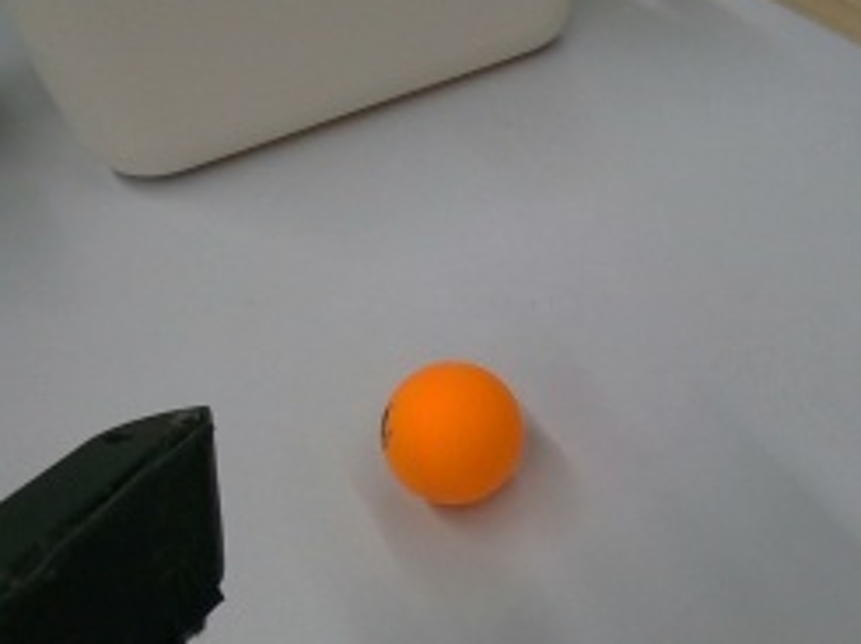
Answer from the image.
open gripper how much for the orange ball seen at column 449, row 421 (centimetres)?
about 3.7 cm
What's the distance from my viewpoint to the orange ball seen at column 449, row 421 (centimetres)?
about 19.7 cm
